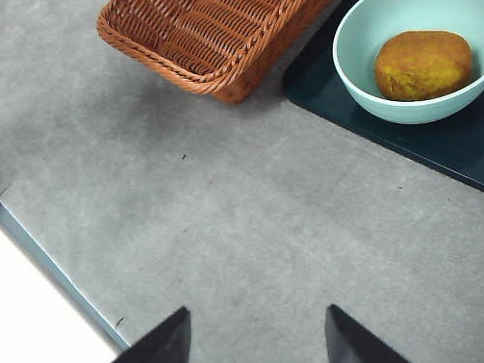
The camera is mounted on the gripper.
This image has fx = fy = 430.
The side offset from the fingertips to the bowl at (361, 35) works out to 84 mm right.
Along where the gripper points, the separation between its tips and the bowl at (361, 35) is 272 mm.
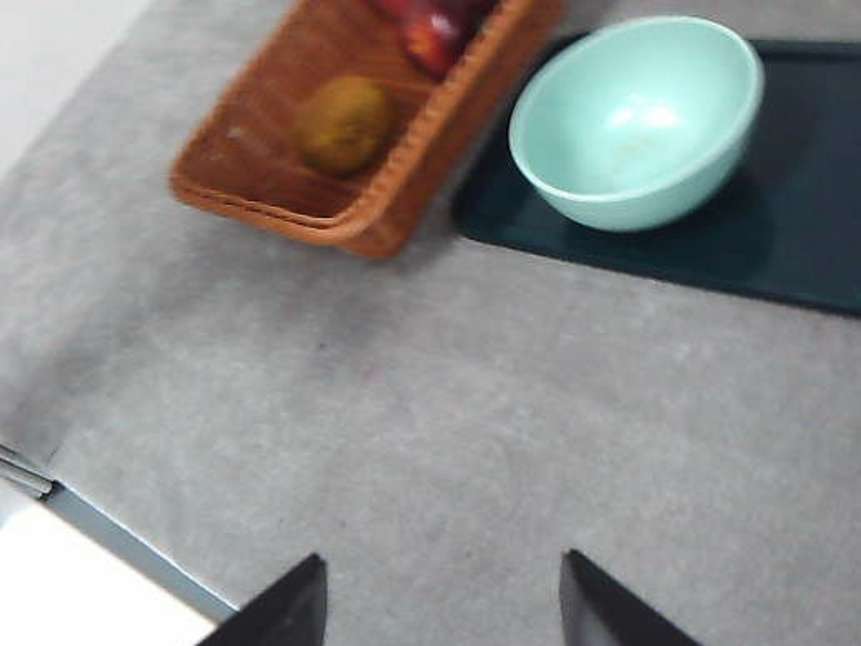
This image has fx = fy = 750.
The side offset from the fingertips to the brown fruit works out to 60 mm left.
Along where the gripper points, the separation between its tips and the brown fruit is 407 mm.
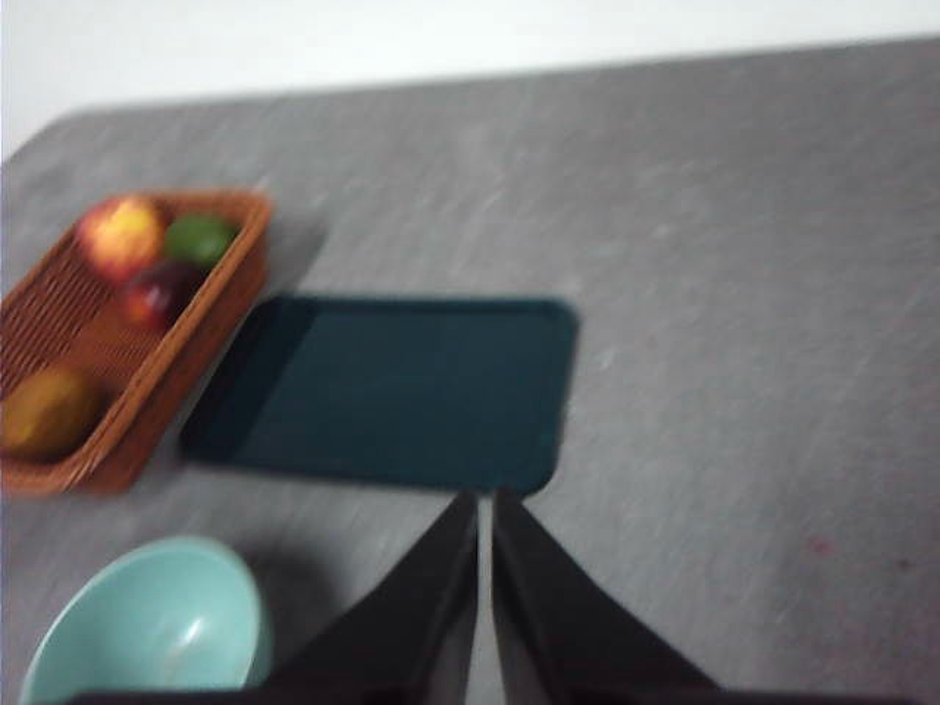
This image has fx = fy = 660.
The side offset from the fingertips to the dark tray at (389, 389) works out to 65 mm left.
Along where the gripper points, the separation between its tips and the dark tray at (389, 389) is 318 mm.
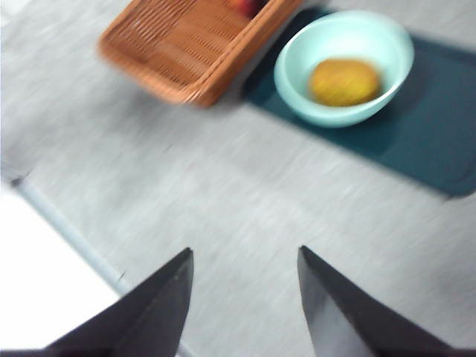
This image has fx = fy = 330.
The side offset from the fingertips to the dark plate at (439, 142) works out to 184 mm right.
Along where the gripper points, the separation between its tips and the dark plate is 206 mm.
